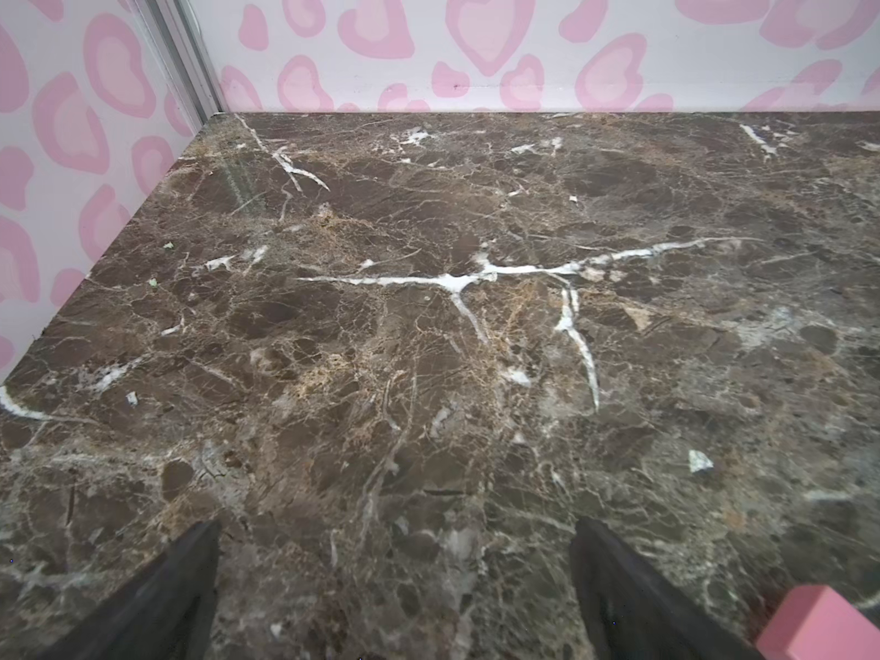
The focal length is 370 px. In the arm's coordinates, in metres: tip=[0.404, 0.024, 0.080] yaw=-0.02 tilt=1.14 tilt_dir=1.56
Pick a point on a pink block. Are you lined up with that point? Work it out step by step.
Pink block: at (819, 628)
Spot straight below the gripper: (401, 574)
Offset right in the picture ≈ 0.136 m
Offset up in the picture ≈ -0.017 m
Picture right, in the arm's axes = (cos(yaw), sin(yaw)) = (cos(-0.02), sin(-0.02)) = (1.000, -0.020)
Picture up, in the arm's axes = (-sin(yaw), cos(yaw)) = (0.020, 1.000)
Move = offset right · picture right + offset up · picture up = 0.136 · (1.000, -0.020) + (-0.017) · (0.020, 1.000) = (0.136, -0.020) m
Goal = tip + move = (0.404, 0.024) + (0.136, -0.020) = (0.540, 0.004) m
Distance to move = √(0.136² + (-0.020)²) = 0.137 m
Lined up (within 0.02 m)? 0.137 ≥ 0.02, so no
